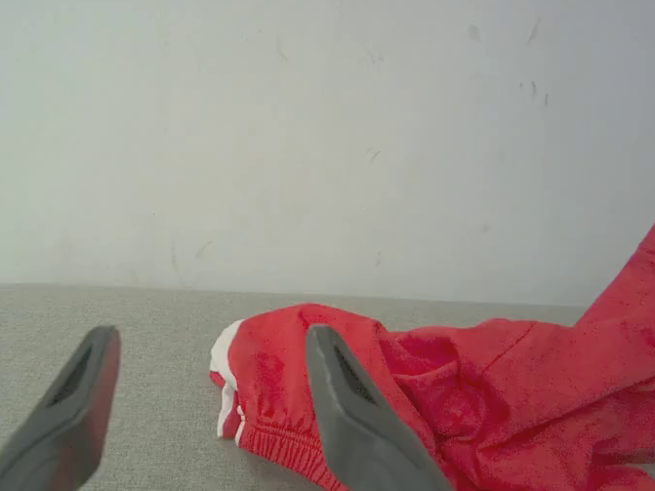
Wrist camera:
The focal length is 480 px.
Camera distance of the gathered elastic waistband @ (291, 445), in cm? 24
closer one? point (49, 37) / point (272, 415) point (272, 415)
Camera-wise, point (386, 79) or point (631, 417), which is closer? point (631, 417)
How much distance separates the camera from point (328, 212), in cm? 62
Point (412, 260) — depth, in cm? 66
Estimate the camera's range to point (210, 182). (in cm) 58
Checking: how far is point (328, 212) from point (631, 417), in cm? 40
